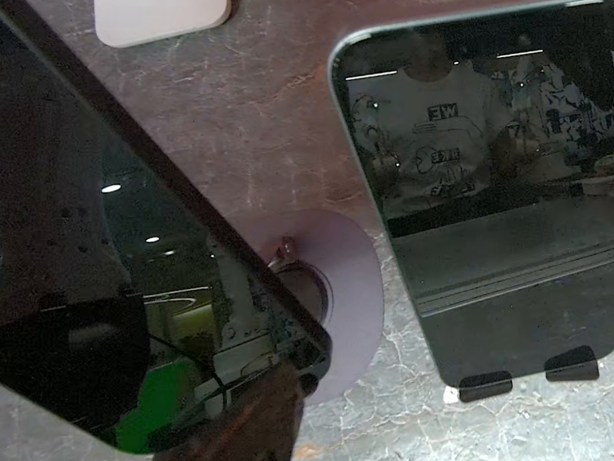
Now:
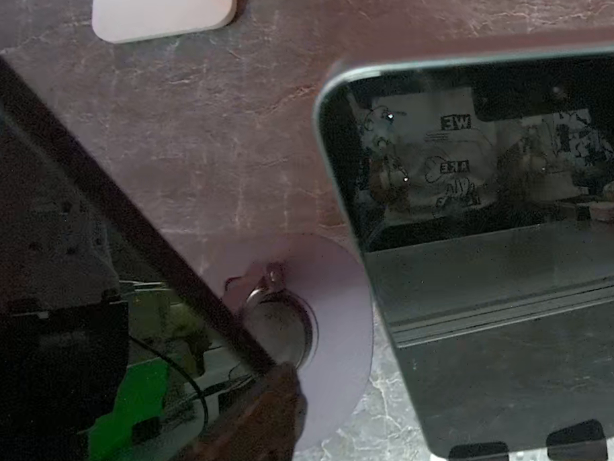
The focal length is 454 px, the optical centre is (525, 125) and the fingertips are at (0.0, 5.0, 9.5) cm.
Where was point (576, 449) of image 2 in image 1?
[571, 370]
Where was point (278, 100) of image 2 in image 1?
[278, 89]
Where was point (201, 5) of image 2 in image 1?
[197, 6]
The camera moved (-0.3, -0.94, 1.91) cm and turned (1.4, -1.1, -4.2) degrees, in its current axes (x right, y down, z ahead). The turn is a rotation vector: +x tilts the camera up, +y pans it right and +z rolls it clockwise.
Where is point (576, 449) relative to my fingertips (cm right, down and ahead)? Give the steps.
Same point in image 1: (571, 370)
Lens distortion: small
Corrected for the turn = (571, 370) rotated by (-1.4, 1.1, 4.2) degrees = (562, 388)
Shift in y = 388 − 449 = -61 px
Pixels from centre = 388 − 125 = 263 px
Depth = (focal length × move down − pixels from centre × move ahead) / shift = (454 × (-0.94) − 263 × 1.91) / (-61) = (-426.76 − 502.33) / (-61) = -929.09 / (-61) = 15.2 cm
Right of the camera ≈ 1.7 cm
Down from the camera ≈ 10.2 cm
From the fingertips = (right, down, depth) − fingertips = (1.7, 10.2, 15.2) − (0.0, 5.0, 9.5) = (1.7, 5.2, 5.7) cm
Between the fingers? no
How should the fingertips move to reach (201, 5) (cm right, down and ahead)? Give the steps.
Same point in image 1: (197, 6)
Lens distortion: small
Corrected for the turn = (197, 6) rotated by (-1.4, 1.1, 4.2) degrees = (221, -4)
Shift in x = 221 − 201 = 20 px
Pixels from centre = 221 − 525 = -304 px
Depth = (focal length × move right − pixels from centre × move ahead) / shift = (454 × (-0.3) − (-304) × 1.91) / 20 = (-136.2 − (-580.64)) / 20 = 444.44 / 20 = 22.2 cm
Right of the camera ≈ -15.9 cm
Down from the camera ≈ -5.5 cm
From the fingertips = (right, down, depth) − fingertips = (-15.9, -5.5, 22.2) − (0.0, 5.0, 9.5) = (-15.9, -10.5, 12.7) cm
Between the fingers? no
